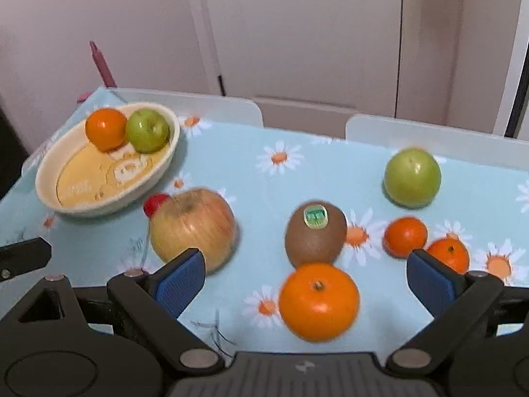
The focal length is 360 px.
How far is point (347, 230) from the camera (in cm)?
30.1
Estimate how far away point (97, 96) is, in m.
0.470
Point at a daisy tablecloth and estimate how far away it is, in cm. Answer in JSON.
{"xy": [483, 171], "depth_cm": 35.9}
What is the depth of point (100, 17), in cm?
91.2
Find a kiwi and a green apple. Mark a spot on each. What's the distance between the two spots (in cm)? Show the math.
Kiwi: pixel (316, 231), depth ≈ 28.1 cm
Green apple: pixel (147, 130), depth ≈ 39.3 cm
Gap across the image ≈ 21.4 cm
Depth gap = 39.3 − 28.1 = 11.2 cm
Straight-line distance = √(gap across the image² + depth gap²) = √(21.4² + 11.2²) = 24.2 cm
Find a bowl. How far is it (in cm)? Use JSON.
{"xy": [52, 178], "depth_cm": 38.2}
